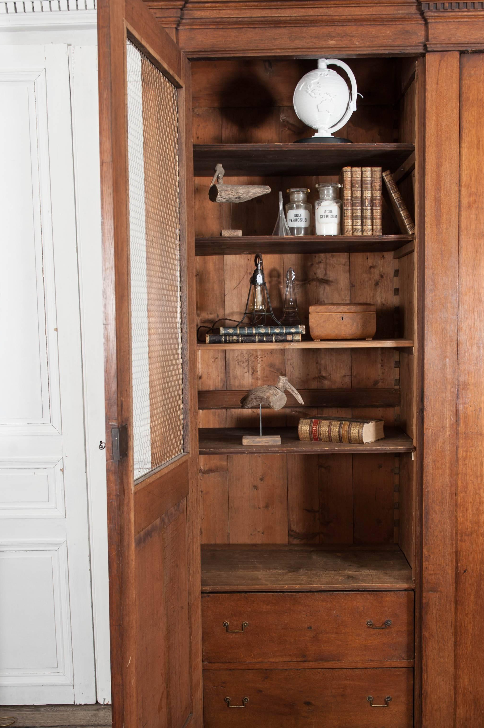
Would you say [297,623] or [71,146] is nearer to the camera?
[297,623]

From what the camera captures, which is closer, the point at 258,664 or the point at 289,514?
the point at 258,664

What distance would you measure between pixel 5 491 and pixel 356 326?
1.54 metres

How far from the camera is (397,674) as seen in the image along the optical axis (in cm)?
216

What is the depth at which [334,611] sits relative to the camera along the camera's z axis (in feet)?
7.14

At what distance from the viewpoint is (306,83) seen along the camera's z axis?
2215 millimetres

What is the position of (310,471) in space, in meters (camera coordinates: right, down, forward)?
(0.26, 0.42, 2.61)

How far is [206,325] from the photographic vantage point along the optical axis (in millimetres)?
2623

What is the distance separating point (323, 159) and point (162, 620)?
1557 mm

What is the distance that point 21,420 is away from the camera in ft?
8.97

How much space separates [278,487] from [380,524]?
420 mm

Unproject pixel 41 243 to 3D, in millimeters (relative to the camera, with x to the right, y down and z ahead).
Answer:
(-779, -465, 2709)

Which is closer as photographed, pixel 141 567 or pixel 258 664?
pixel 141 567

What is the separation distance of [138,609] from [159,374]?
2.04ft

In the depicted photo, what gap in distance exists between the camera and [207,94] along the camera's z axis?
2.58 m

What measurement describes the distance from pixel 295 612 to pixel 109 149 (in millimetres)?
1505

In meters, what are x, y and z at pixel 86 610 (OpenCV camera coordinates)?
(-0.63, 1.00, 2.74)

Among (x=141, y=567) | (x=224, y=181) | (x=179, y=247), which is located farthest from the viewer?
(x=224, y=181)

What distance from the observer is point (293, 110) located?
260 centimetres

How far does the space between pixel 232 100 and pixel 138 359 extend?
1.30 m

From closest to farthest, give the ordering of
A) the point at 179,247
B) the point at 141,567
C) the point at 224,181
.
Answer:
the point at 141,567 < the point at 179,247 < the point at 224,181

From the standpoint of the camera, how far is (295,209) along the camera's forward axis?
2.37 metres

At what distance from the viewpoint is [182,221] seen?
82.8 inches
